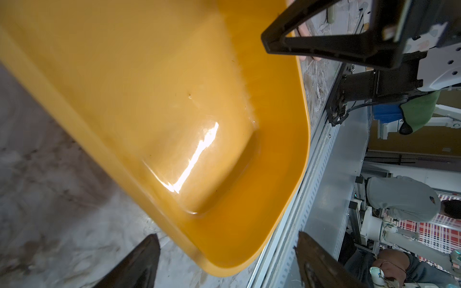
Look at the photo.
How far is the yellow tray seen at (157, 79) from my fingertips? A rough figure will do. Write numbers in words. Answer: Twelve centimetres.
